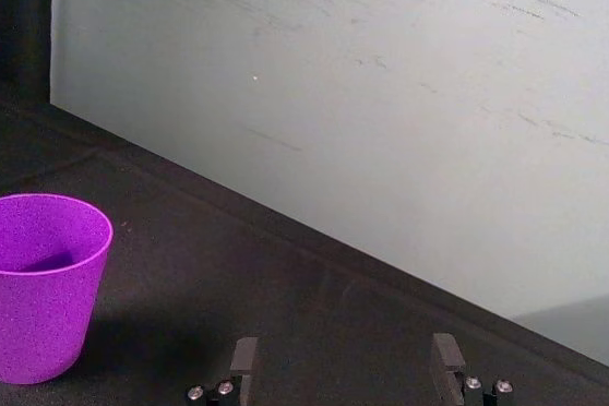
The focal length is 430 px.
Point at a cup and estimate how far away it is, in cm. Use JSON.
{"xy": [34, 290], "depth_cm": 19.4}
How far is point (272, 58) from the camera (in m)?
0.705
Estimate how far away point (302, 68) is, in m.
0.694
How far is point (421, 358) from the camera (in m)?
0.332
